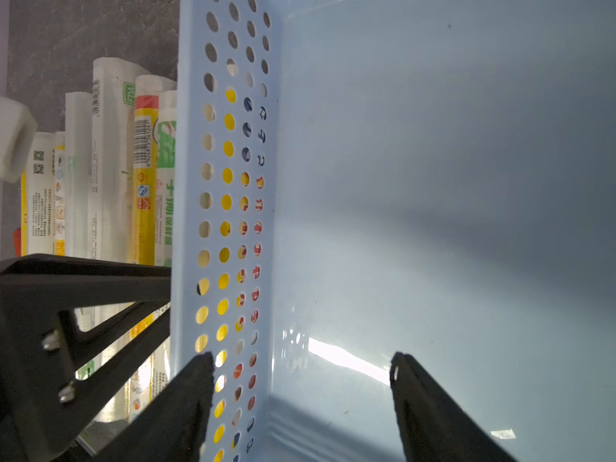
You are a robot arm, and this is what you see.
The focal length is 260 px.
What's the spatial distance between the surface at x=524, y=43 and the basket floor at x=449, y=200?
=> 7.9 cm
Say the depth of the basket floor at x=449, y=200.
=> 14.8 cm
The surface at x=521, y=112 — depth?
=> 13.4 cm
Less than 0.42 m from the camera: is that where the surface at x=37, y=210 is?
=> Yes
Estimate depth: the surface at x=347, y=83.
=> 16.9 cm
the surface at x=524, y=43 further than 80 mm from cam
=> Yes
